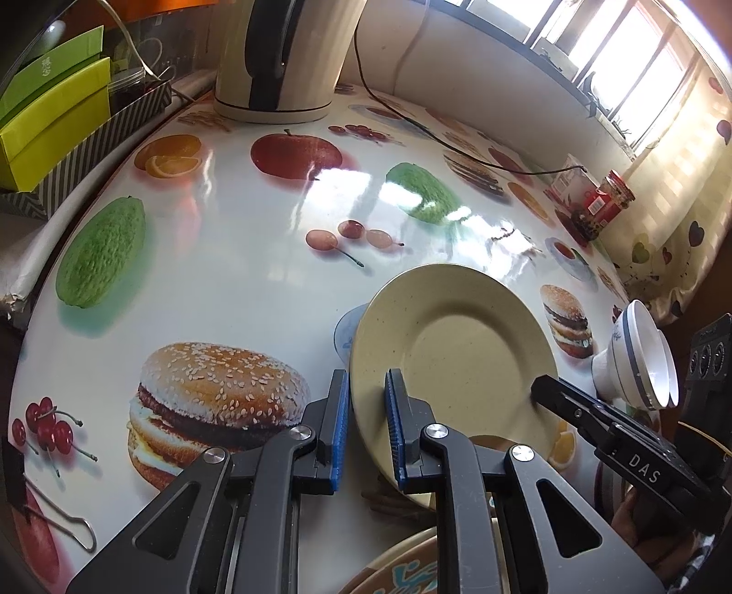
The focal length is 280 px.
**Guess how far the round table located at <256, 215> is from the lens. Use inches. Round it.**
around 7in

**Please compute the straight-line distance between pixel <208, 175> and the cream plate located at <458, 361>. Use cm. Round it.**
around 22cm

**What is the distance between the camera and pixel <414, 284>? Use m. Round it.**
around 0.15m

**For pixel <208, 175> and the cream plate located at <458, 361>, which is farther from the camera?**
pixel <208, 175>

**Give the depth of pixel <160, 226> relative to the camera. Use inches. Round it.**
around 6in

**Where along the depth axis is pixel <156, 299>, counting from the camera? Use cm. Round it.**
around 12cm

